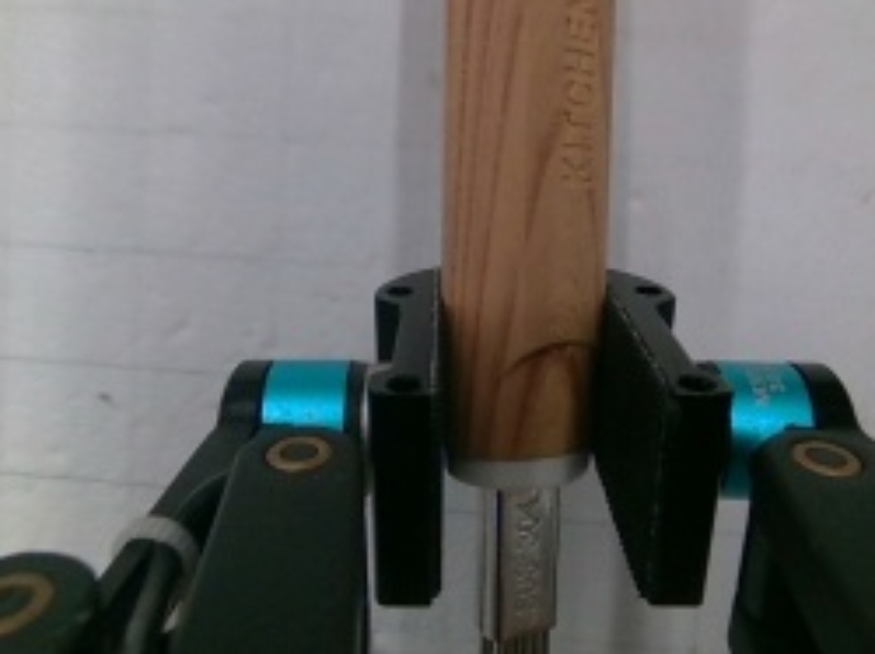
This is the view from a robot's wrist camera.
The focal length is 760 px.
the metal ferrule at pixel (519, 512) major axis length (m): 0.018
